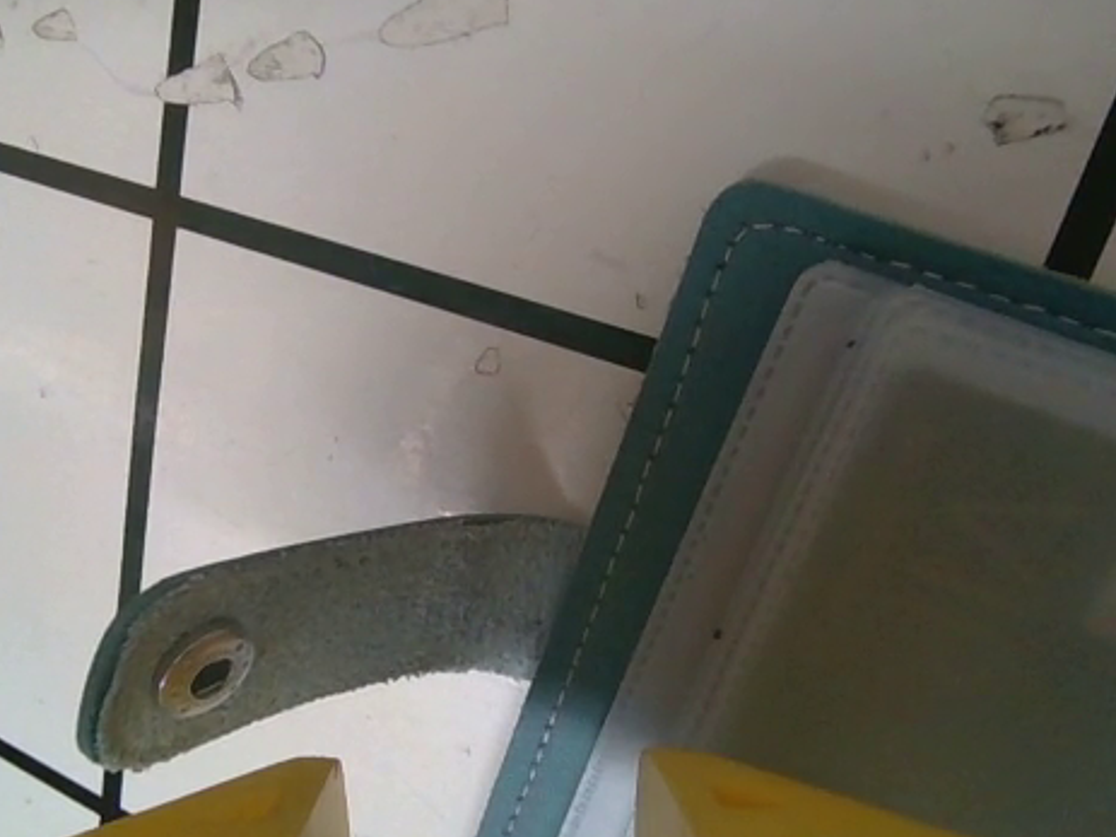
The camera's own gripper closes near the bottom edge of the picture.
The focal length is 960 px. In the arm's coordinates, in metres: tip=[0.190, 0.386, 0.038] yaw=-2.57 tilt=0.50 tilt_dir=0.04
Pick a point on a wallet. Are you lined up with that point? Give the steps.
Wallet: at (647, 505)
Spot straight below the gripper: (561, 715)
Offset right in the image ≈ 0.010 m
Offset up in the image ≈ 0.026 m
Image right, in the arm's axes = (cos(yaw), sin(yaw)) = (cos(-2.57), sin(-2.57)) = (-0.841, -0.541)
Image up, in the arm's axes = (-sin(yaw), cos(yaw)) = (0.541, -0.841)
Move = offset right * image right + offset up * image up = 0.010 * (-0.841, -0.541) + 0.026 * (0.541, -0.841) = (0.006, -0.027) m
Goal = tip + move = (0.190, 0.386) + (0.006, -0.027) = (0.196, 0.359) m
Length of the move = sqrt(0.006^2 + (-0.027)^2) = 0.028 m
Lined up (within 0.02 m)? 0.028 >= 0.02, so no
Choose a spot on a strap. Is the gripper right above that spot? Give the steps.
Strap: at (329, 630)
Spot straight below the gripper: (561, 715)
Offset right in the image ≈ -0.019 m
Offset up in the image ≈ 0.016 m
Image right, in the arm's axes = (cos(yaw), sin(yaw)) = (cos(-2.57), sin(-2.57)) = (-0.841, -0.541)
Image up, in the arm's axes = (-sin(yaw), cos(yaw)) = (0.541, -0.841)
Move = offset right * image right + offset up * image up = -0.019 * (-0.841, -0.541) + 0.016 * (0.541, -0.841) = (0.025, -0.003) m
Goal = tip + move = (0.190, 0.386) + (0.025, -0.003) = (0.215, 0.383) m
Length of the move = sqrt(0.025^2 + (-0.003)^2) = 0.025 m
Lined up (within 0.02 m)? 0.025 >= 0.02, so no
